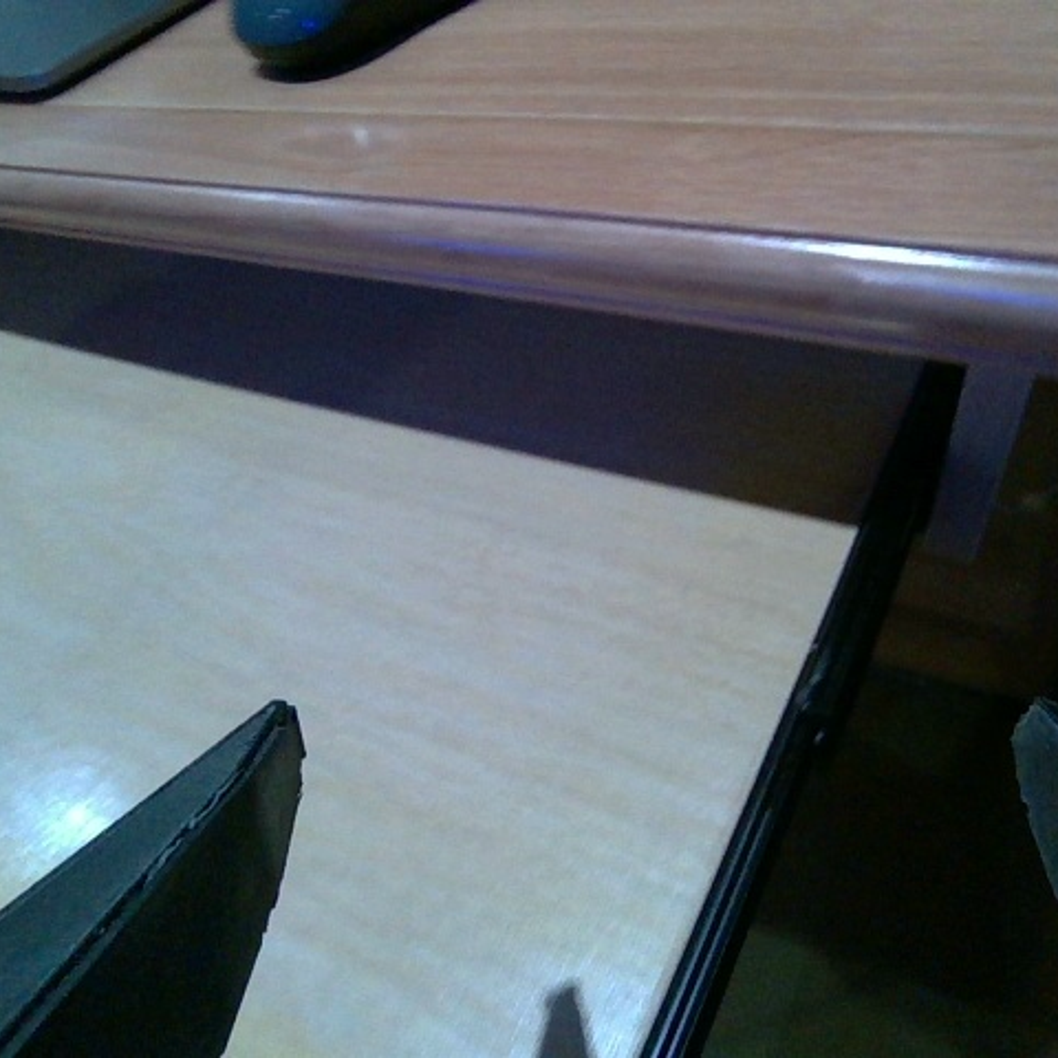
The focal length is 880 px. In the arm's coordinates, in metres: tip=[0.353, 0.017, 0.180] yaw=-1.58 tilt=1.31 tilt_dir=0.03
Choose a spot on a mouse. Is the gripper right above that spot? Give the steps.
Mouse: pixel (303, 38)
Where the gripper would land: (684, 997)
Gap right in the picture ≈ -0.102 m
Gap up in the picture ≈ 0.271 m
Picture right, in the arm's axes = (cos(yaw), sin(yaw)) = (cos(-1.58), sin(-1.58)) = (-0.009, -1.000)
Picture up, in the arm's axes = (-sin(yaw), cos(yaw)) = (1.000, -0.009)
Move = gap right × picture right + gap up × picture up = -0.102 × (-0.009, -1.000) + 0.271 × (1.000, -0.009) = (0.272, 0.100) m
New position = tip + move = (0.353, 0.017) + (0.272, 0.100) = (0.625, 0.117) m
Length of the move = √(0.272² + 0.100²) = 0.290 m
Lined up (within 0.02 m)? 0.290 ≥ 0.02, so no
